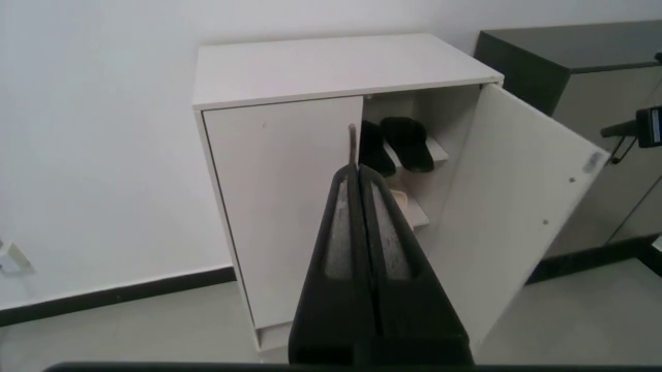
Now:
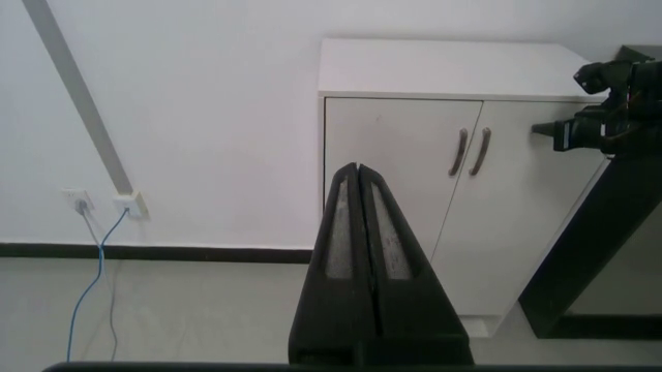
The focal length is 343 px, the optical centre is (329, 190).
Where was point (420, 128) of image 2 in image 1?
[308, 129]
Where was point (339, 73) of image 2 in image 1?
[215, 83]
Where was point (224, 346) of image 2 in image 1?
out of view
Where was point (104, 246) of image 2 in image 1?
out of view
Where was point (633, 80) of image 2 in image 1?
moved
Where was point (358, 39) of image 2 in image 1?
[237, 44]
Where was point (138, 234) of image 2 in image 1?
[22, 291]
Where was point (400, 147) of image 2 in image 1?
[293, 151]
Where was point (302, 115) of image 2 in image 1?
[194, 129]
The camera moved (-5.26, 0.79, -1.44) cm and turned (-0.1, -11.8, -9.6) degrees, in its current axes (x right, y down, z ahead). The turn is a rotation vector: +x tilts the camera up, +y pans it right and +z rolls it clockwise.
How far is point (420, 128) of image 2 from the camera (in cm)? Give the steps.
Match in image 1: (308, 129)
Lens distortion: small
Without the rotation = (308, 129) rotated by (0.1, 11.8, 9.6) degrees = (389, 131)
Disparity in x = 389 − 420 = -31 px
Pixels from centre = 389 − 329 = 60 px
Depth = (focal length × move right − pixels from centre × move ahead) ÷ disparity = (343 × (-5.26) − 60 × (-1.44)) ÷ (-31) = (-1804.18 − (-86.4)) ÷ (-31) = -1717.78 ÷ (-31) = 55.4 cm
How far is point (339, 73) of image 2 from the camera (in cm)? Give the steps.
Match in image 1: (215, 83)
Lens distortion: small
Without the rotation = (215, 83) rotated by (0.1, 11.8, 9.6) degrees = (307, 76)
Disparity in x = 307 − 339 = -32 px
Pixels from centre = 307 − 329 = -22 px
Depth = (focal length × move right − pixels from centre × move ahead) ÷ disparity = (343 × (-5.26) − (-22) × (-1.44)) ÷ (-32) = (-1804.18 − 31.68) ÷ (-32) = -1835.86 ÷ (-32) = 57.4 cm
